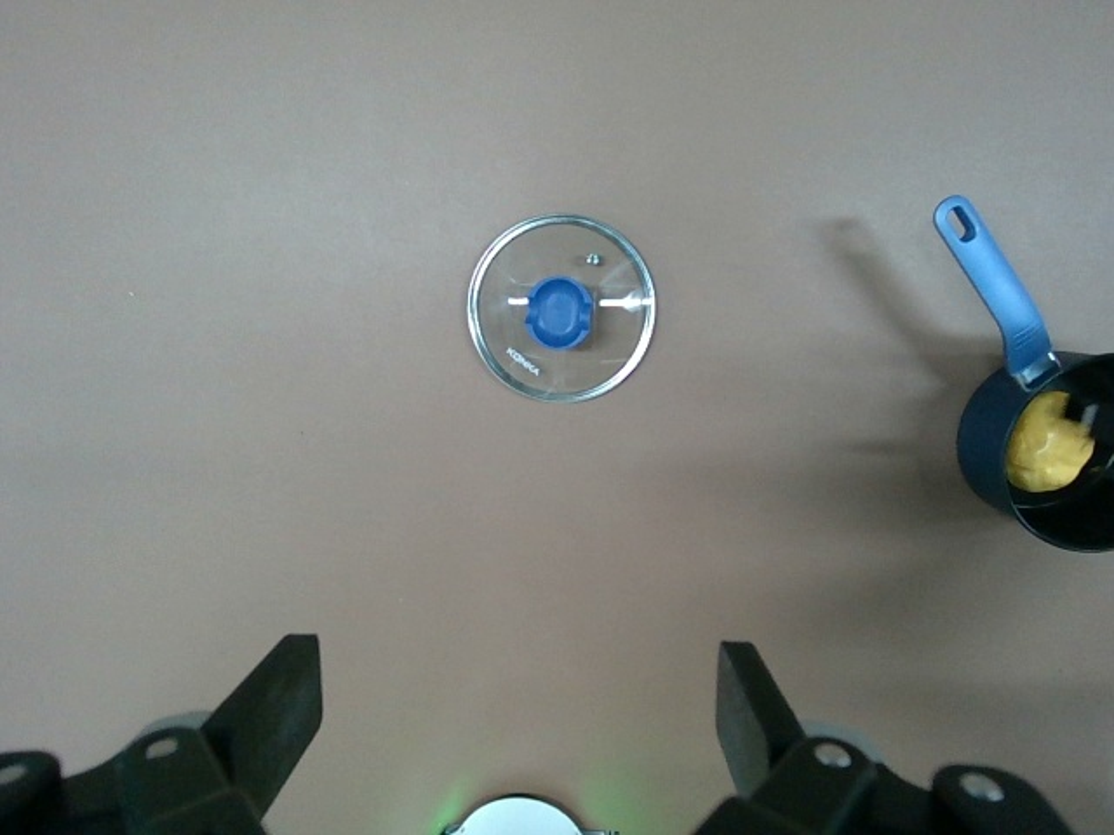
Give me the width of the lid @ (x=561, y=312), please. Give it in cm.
Approx. 17.2 cm
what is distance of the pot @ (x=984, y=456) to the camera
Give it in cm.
Approx. 58.0 cm
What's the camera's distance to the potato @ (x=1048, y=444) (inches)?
Approx. 22.4 in
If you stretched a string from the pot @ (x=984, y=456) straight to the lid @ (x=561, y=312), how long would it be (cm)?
Approx. 38.6 cm
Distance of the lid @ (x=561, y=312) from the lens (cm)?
Approx. 56.5 cm
